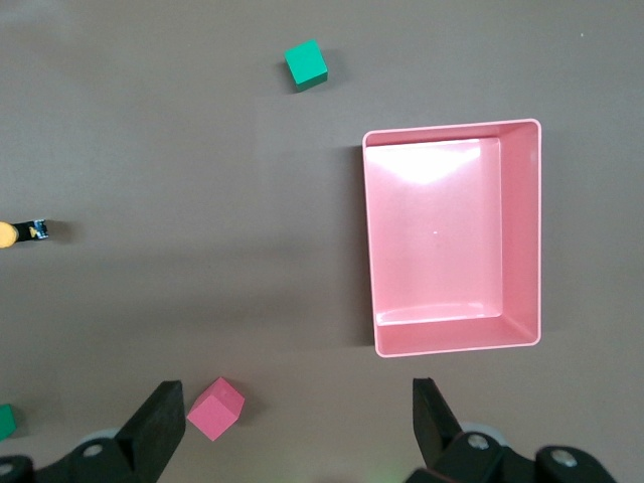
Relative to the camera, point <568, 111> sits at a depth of 61 cm.
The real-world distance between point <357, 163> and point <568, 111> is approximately 34 cm.
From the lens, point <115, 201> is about 63 cm away.
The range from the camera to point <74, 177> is 62 cm.
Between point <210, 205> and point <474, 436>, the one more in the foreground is point <474, 436>.
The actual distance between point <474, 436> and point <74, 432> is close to 82 cm.
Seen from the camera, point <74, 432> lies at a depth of 69 cm.
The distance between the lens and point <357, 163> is 62 cm.
